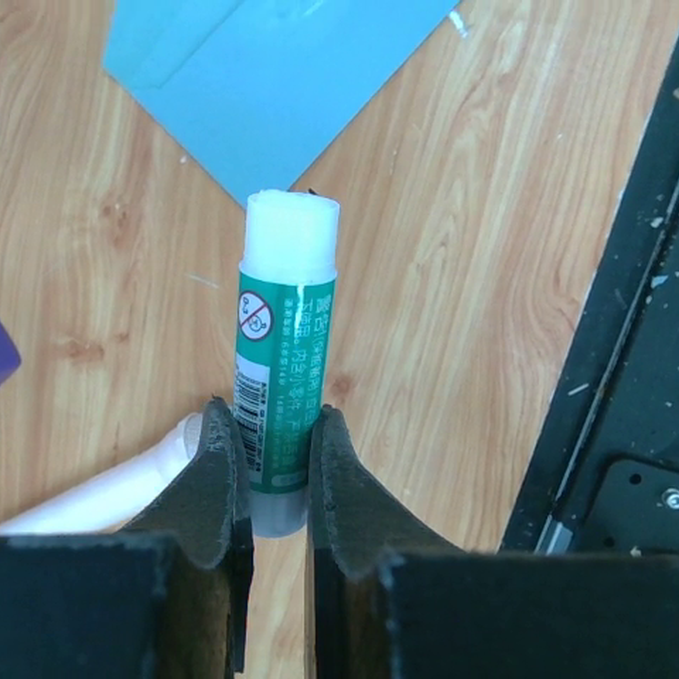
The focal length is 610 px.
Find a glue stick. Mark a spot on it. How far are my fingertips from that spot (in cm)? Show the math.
Where the fingertips would meet: at (284, 417), depth ≈ 14.9 cm
Glue stick: at (289, 262), depth ≈ 11.1 cm
Forward = object depth - fingertip depth = 11.1 - 14.9 = -3.8 cm
Right of the fingertips ≈ 0.1 cm
Down from the fingertips ≈ -3.2 cm
Total distance = √(forward² + right² + down²) = √((-3.8)² + 0.1² + (-3.2)²) = 5.0 cm
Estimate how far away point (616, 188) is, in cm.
31.1
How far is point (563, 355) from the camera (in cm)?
33.4
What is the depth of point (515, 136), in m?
0.316
